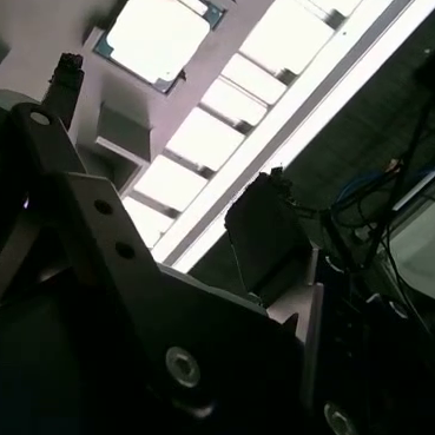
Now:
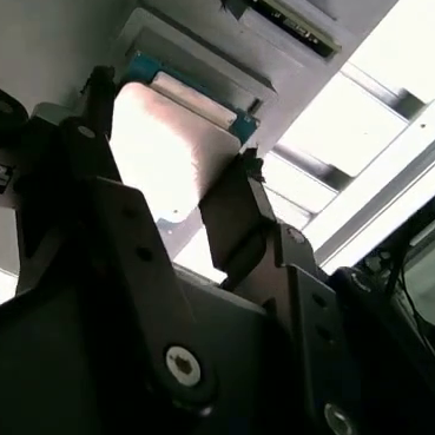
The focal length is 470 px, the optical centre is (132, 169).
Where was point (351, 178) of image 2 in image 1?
[297, 76]
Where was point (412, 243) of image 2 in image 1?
[394, 208]
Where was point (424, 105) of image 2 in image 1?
[345, 18]
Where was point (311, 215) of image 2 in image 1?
[268, 106]
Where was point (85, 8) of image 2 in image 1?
out of view
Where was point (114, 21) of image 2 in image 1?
out of view
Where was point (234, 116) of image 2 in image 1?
[206, 12]
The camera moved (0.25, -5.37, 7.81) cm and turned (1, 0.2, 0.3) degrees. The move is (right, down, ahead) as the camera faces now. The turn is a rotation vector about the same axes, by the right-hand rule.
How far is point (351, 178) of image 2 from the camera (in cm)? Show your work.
Match in image 1: (297, 76)
Lens distortion: small
Corrected for the turn = (297, 76) rotated by (-1, -0.2, -0.3) degrees = (294, 84)
Disparity in y = 84 - 178 = -94 px
Pixels from centre = 84 - 169 = -85 px
Depth = (focal length * move down - pixels from centre * move ahead) / disparity = (470 * (-5.37) - (-85) * 7.81) / (-94) = (-2523.9 - (-663.85)) / (-94) = -1860.05 / (-94) = 19.8 cm
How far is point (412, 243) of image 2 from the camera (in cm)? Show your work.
Match in image 1: (394, 208)
Lens distortion: small
Corrected for the turn = (394, 208) rotated by (-1, -0.2, -0.3) degrees = (392, 215)
Disparity in y = 215 - 243 = -28 px
Pixels from centre = 215 - 169 = 46 px
Depth = (focal length * move down - pixels from centre * move ahead) / disparity = (470 * (-5.37) - 46 * 7.81) / (-28) = (-2523.9 - 359.26) / (-28) = -2883.16 / (-28) = 103.0 cm
